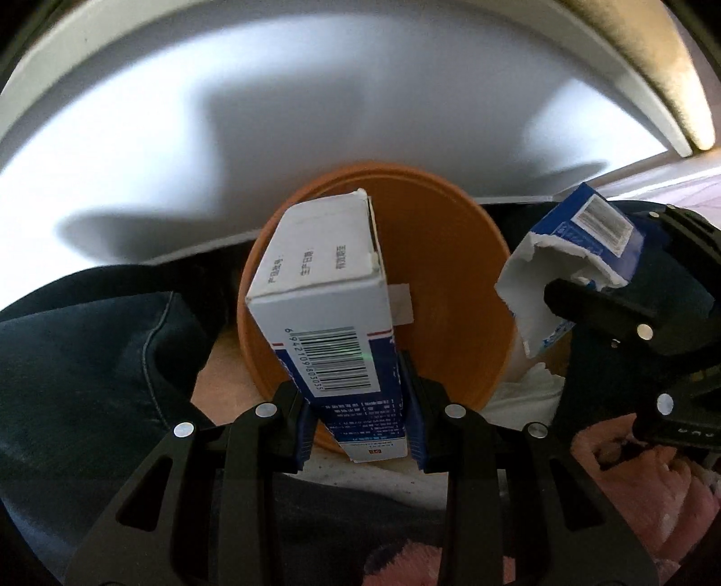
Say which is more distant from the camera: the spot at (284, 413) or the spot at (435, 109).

the spot at (435, 109)

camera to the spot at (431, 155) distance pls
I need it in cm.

23.5 cm

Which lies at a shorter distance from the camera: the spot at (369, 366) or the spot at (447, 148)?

the spot at (369, 366)

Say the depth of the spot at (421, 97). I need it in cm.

14.3 cm

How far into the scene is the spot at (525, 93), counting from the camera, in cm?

13.4 cm

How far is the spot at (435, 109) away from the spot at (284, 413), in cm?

19.9 cm

